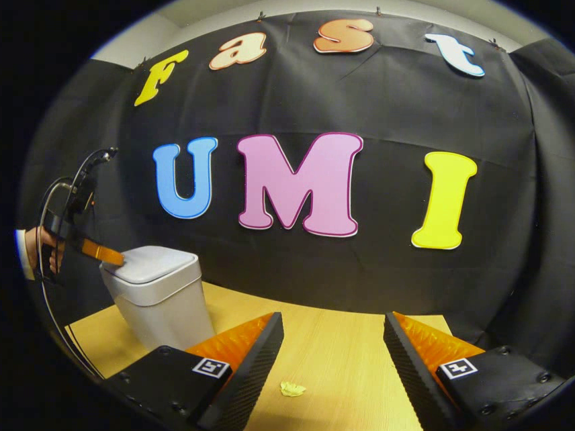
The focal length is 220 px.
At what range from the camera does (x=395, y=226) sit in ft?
1.610

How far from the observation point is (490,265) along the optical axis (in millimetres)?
411

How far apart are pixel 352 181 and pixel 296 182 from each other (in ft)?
0.466

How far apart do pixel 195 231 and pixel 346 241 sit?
1.711 feet

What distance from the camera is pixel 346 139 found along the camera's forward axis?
488mm

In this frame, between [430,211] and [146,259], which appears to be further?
[430,211]

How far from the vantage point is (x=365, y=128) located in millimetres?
480

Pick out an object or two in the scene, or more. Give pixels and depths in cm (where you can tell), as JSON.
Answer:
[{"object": "garbage bin", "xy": [159, 300], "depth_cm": 31.4}, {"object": "crumpled paper", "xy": [291, 389]}, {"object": "wooden desktop", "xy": [337, 395]}]

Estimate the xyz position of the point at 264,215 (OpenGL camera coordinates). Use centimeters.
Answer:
(-6.4, 0.1, -60.1)

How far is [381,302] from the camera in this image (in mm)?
564

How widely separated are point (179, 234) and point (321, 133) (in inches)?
25.10

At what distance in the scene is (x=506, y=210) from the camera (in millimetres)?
374

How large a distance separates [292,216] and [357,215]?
0.169 meters

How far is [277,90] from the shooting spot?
0.536 meters

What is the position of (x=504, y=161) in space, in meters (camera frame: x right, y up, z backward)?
(0.606, 0.197, -0.357)

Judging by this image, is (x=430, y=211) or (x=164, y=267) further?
(x=430, y=211)

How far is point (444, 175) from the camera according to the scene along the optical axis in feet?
1.408

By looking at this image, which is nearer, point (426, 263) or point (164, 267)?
point (164, 267)
